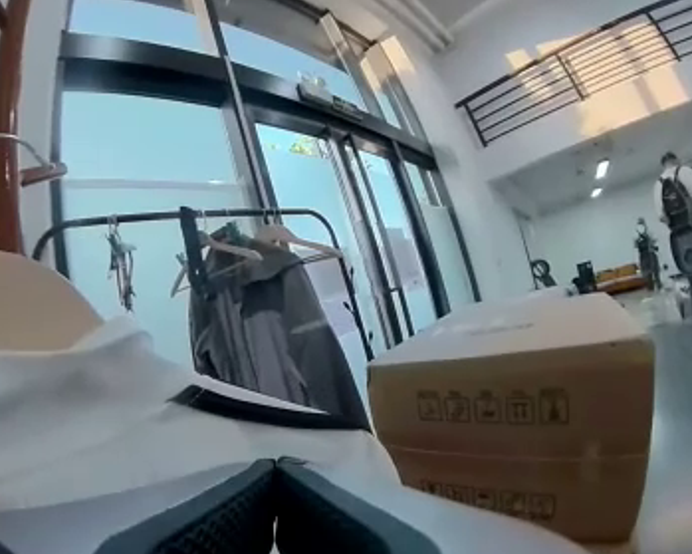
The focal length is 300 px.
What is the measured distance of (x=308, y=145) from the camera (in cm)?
198.1

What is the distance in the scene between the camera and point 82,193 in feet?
2.862

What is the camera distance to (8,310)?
2.76 inches

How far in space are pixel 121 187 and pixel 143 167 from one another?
15.9 cm

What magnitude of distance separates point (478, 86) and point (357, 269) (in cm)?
389.6

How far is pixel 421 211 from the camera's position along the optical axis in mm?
2801

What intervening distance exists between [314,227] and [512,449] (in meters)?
1.068

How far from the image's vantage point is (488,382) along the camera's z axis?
1.130 ft

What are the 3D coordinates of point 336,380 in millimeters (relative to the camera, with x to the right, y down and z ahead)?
(-21, 277, 777)

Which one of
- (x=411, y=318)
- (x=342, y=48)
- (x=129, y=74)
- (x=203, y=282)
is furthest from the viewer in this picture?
(x=342, y=48)

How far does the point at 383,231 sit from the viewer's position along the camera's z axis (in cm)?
219.3

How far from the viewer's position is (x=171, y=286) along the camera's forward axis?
96.1 centimetres

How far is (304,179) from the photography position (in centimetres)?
183.6

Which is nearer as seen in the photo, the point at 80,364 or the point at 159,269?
the point at 80,364

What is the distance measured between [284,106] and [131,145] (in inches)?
41.95

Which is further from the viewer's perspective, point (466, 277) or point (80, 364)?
point (466, 277)

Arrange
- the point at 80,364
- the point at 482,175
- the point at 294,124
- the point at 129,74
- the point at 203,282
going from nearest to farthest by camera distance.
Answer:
the point at 80,364, the point at 203,282, the point at 129,74, the point at 294,124, the point at 482,175

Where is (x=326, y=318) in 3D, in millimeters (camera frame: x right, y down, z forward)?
(-52, 113, 805)

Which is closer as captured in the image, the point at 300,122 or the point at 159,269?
the point at 159,269

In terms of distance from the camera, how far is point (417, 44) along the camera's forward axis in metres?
3.974

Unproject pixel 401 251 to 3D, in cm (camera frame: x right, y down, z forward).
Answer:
(42.8, -19.9, 234.3)

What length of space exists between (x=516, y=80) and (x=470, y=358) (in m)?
4.965

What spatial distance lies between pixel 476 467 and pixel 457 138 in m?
4.063
